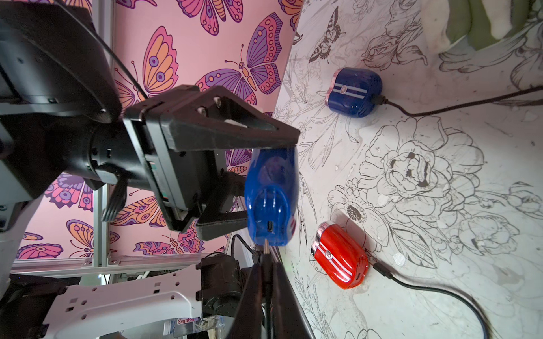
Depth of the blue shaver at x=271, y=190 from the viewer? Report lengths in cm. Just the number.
10.2

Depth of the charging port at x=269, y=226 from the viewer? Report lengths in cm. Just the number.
10.7

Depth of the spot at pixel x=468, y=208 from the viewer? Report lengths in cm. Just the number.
15.4

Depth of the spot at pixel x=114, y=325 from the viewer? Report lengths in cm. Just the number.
26.8

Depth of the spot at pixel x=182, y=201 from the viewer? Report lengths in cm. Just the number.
13.6

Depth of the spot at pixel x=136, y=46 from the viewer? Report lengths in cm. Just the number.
43.5

